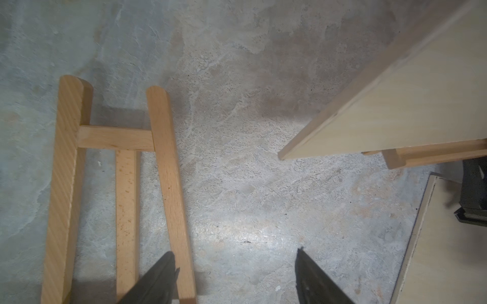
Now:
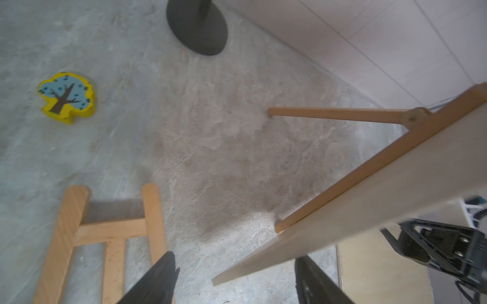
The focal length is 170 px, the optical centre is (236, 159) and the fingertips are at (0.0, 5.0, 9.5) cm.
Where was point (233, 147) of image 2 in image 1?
[286, 52]
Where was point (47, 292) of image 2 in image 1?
[61, 186]
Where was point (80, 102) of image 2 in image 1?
out of view
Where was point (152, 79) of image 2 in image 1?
out of view
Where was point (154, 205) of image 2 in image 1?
[161, 115]
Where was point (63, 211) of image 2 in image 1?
[61, 106]
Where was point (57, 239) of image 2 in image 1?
[60, 136]
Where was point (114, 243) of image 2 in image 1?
[123, 153]
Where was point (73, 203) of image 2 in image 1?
[70, 98]
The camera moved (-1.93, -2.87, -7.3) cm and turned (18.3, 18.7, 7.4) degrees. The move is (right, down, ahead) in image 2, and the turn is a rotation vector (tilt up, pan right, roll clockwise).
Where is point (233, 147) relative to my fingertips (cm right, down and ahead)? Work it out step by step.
Match in image 1: (286, 52)
Lens distortion: small, but non-square pixels can throw off triangulation
Depth by eye: about 30.2 cm
Right of the camera: about -0.5 cm
Down from the camera: about -1.9 cm
From the fingertips = (right, down, depth) - fingertips = (-0.5, -1.9, 30.2) - (0.0, 5.0, 9.5) = (-0.5, -6.9, 20.7) cm
Between the fingers? no
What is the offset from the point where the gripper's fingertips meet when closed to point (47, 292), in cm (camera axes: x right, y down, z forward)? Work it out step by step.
Match in image 1: (61, 186)
Lens distortion: small
Without the rotation = (61, 186) rotated by (-18.3, -18.7, -7.4) degrees = (-177, 344)
Parallax in x = -177 - 47 = -224 px
Pixels from centre = -177 - 236 = -413 px
Depth = (focal length * move right - pixels from centre * move ahead) / parallax = (170 * (-1.93) - (-413) * (-7.3)) / (-224) = (-328.1 - 3014.9) / (-224) = -3343 / (-224) = 14.9 cm
Right of the camera: about -16.7 cm
Down from the camera: about 11.0 cm
From the fingertips = (right, down, depth) - fingertips = (-16.7, 11.0, 14.9) - (0.0, 5.0, 9.5) = (-16.7, 6.0, 5.4) cm
Between the fingers? no
